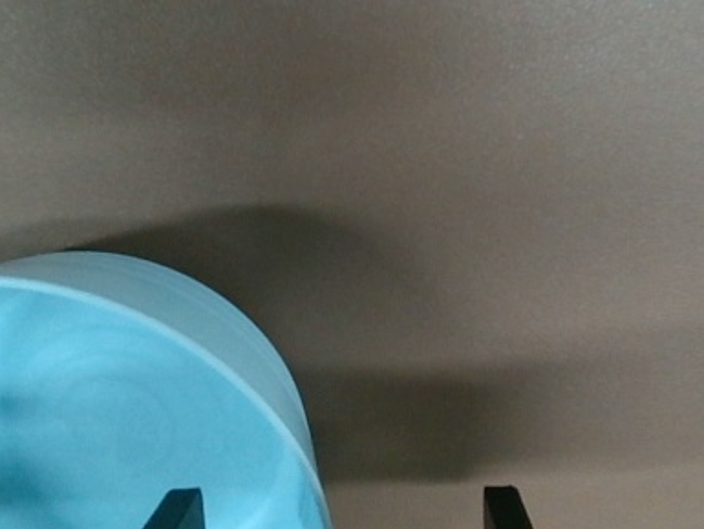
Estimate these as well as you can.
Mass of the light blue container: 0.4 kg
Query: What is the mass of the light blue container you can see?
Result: The light blue container has a mass of 0.4 kg.
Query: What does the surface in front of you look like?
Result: It is a plain, smooth, greyish-brown surface with some soft shadows on it.
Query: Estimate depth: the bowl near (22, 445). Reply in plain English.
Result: Depth: 19.2 centimetres.
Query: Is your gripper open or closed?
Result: My gripper is open, with its two fingers set well apart.
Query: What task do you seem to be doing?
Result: Possibly reaching towards a light blue container
